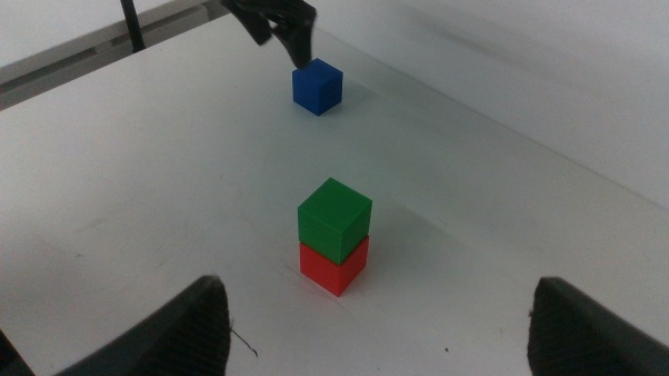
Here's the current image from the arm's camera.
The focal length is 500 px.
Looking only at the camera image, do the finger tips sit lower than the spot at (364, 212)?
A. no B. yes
B.
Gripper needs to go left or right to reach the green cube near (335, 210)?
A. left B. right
A.
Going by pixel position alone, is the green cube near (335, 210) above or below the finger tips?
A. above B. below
A.
